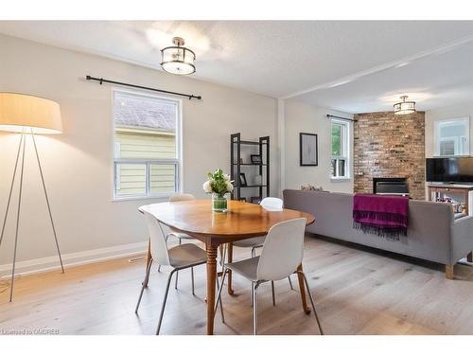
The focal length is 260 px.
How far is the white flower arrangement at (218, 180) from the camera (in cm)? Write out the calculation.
Edge pixels: (202, 184), (233, 184)
Physical size ≈ 25.3 cm
Apparent size = 233 − 202 = 31 px
Distance from the camera = focal length × physical size ÷ apparent size = 260 × 25.3 ÷ 31 = 212.2 cm
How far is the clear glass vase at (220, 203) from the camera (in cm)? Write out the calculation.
Edge pixels: (217, 193), (218, 212)
Physical size ≈ 15.4 cm
Apparent size = √((218 − 217)² + (212 − 193)²) = 19 px
Distance from the camera = focal length × physical size ÷ apparent size = 260 × 15.4 ÷ 19 = 210.7 cm
